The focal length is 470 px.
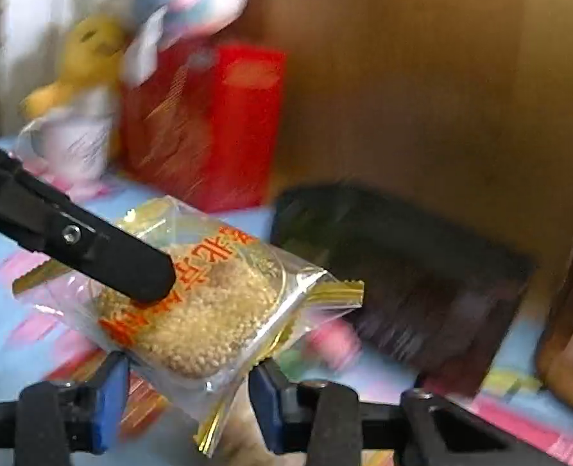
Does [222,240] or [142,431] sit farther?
[142,431]

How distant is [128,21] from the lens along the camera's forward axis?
48.0 cm

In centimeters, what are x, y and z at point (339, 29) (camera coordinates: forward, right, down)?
(48.1, 6.4, -21.5)

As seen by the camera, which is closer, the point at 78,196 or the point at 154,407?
the point at 154,407

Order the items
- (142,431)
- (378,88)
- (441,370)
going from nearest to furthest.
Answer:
1. (142,431)
2. (441,370)
3. (378,88)

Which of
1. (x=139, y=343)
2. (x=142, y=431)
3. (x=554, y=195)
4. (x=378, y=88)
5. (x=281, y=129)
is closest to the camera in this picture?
(x=139, y=343)

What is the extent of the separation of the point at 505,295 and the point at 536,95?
0.23m

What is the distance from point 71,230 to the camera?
0.12 metres

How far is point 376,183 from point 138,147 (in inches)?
10.80

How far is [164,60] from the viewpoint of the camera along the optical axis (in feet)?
1.58

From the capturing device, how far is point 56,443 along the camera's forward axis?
0.210ft

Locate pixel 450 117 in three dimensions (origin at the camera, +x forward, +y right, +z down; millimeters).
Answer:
(436, 161, -110)

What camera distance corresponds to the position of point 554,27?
0.35 metres

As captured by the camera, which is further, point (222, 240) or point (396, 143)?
point (396, 143)

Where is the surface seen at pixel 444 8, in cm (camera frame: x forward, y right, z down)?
(40.5, 16.0, -21.0)

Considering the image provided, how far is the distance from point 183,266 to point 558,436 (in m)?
0.26

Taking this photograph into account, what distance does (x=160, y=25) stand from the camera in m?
0.47

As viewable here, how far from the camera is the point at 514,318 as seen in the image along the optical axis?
0.25 m

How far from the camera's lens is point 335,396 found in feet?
0.30

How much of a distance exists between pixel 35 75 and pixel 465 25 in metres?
0.77

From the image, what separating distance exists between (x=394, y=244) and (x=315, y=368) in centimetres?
8.6

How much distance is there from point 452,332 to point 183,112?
342mm

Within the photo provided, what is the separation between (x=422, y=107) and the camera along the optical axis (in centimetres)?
45.1
